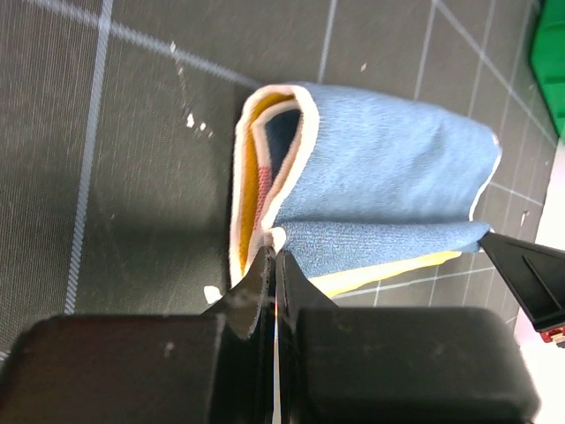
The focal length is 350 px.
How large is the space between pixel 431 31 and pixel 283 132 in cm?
17.6

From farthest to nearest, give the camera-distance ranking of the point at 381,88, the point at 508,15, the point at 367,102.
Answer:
the point at 508,15
the point at 381,88
the point at 367,102

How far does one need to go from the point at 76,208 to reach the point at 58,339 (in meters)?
0.096

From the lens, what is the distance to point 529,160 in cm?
51.7

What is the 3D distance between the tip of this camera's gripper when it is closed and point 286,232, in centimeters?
1.1

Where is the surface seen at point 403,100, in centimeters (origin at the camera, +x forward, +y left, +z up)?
(19.2, -6.7, 6.3)

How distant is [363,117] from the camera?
6.47 inches

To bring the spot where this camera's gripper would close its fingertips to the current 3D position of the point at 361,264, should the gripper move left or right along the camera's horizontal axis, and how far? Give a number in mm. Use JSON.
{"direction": "right", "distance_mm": 43}

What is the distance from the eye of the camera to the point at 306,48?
17.2cm

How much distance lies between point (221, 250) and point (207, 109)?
6.2 centimetres

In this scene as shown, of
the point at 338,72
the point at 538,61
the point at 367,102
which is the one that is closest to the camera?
the point at 367,102

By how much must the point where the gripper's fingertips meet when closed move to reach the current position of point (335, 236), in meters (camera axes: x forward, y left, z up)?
(0.013, -0.028, 0.008)

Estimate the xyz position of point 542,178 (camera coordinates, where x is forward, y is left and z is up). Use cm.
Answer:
(60.4, -45.7, 6.2)

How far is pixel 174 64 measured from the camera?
128 millimetres

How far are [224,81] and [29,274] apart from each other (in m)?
0.100

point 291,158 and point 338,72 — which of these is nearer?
point 291,158

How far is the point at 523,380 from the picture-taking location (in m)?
0.030

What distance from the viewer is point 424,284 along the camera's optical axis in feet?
1.075

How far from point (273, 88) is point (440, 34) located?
0.195 meters

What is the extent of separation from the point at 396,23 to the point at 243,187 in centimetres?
15.7

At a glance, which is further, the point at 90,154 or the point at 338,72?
the point at 338,72

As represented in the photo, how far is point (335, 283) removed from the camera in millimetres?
194

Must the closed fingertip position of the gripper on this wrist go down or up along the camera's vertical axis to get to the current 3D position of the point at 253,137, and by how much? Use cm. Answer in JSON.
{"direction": "up", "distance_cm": 5.2}

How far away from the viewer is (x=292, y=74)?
169mm

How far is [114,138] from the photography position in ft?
0.389

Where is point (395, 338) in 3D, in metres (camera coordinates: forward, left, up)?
(0.032, -0.011, -0.012)

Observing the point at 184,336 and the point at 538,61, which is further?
the point at 538,61
